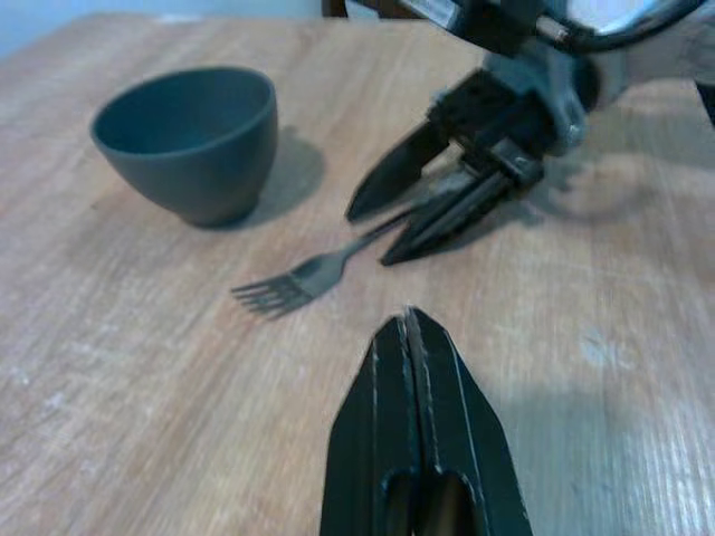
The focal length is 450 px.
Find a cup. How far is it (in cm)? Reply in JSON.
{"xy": [190, 136], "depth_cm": 27.6}
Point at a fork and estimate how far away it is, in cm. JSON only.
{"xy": [276, 296], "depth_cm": 22.6}
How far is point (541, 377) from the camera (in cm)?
18.8
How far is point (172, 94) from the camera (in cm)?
26.5
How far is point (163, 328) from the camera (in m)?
0.216
